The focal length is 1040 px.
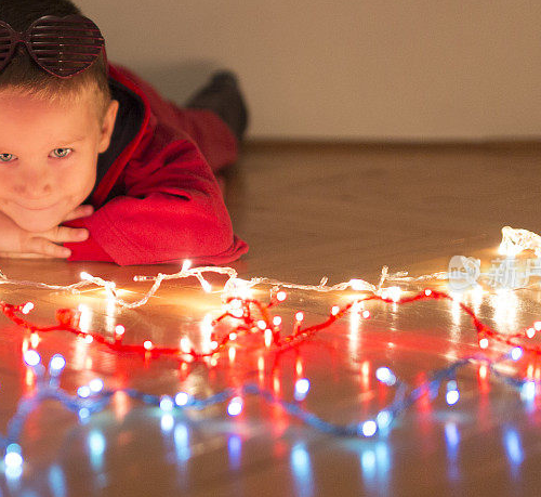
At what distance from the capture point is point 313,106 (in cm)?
267

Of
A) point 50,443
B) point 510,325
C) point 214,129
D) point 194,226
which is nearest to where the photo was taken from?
point 50,443

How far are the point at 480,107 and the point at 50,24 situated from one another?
1.56 m

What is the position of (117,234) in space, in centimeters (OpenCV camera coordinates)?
(-19, -2, 131)

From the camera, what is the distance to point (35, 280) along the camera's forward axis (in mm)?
1237

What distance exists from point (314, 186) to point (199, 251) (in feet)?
2.30

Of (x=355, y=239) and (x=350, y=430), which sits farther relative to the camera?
(x=355, y=239)

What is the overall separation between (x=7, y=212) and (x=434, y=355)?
0.64m

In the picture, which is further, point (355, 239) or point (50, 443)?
point (355, 239)

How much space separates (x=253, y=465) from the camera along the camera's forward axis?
2.31 feet

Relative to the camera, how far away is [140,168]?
145cm

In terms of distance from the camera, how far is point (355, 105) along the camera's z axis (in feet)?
8.69

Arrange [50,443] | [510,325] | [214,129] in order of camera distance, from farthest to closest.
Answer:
[214,129] > [510,325] > [50,443]

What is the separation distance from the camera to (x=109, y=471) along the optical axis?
69cm

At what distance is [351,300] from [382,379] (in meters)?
0.27

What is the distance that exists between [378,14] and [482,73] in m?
0.30

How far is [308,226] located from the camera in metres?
1.58

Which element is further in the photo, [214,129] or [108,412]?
[214,129]

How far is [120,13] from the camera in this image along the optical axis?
8.61 ft

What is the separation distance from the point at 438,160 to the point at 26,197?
4.03 feet

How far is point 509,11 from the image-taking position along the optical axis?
2536 mm

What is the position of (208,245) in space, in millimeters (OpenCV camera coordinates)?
(-79, -4, 1324)

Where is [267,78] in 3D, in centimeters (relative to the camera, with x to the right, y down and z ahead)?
(-1, -44, 268)
